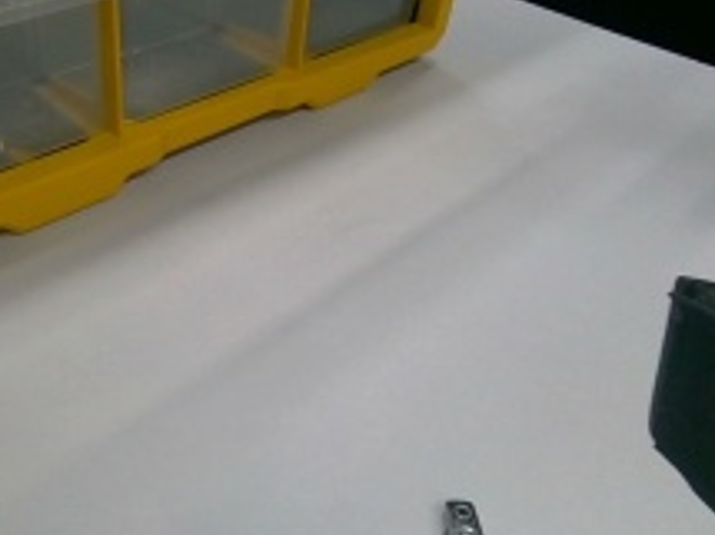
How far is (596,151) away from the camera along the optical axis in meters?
0.44

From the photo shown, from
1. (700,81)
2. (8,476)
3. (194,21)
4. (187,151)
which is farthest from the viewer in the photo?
(700,81)

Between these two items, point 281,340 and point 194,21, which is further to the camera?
point 194,21

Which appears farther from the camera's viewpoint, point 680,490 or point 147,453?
point 680,490

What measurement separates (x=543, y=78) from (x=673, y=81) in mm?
94

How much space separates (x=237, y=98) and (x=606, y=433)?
230 millimetres

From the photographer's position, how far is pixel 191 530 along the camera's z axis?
8.32 inches

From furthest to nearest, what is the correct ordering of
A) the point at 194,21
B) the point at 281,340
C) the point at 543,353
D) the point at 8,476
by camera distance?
the point at 194,21
the point at 543,353
the point at 281,340
the point at 8,476

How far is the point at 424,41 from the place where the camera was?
479mm

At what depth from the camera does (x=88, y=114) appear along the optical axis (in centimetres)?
30.6

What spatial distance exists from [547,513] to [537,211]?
0.570ft

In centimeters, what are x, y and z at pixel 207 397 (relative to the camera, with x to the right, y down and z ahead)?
(-5.3, 4.6, 24.9)

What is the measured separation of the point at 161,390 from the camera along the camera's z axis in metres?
0.25

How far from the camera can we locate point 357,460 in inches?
9.58

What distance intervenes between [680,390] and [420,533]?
0.493 feet

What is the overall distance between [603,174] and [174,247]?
0.24 metres

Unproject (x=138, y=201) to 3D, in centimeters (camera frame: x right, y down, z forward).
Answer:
(-10.2, -3.1, 32.4)

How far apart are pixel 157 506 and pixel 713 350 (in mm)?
173

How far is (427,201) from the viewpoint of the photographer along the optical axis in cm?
36.8

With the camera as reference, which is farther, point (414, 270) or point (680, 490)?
point (414, 270)

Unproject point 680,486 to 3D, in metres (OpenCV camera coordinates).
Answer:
(0.107, 0.074, 0.264)

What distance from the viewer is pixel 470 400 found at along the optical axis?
27.3 centimetres

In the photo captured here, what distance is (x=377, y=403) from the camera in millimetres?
263
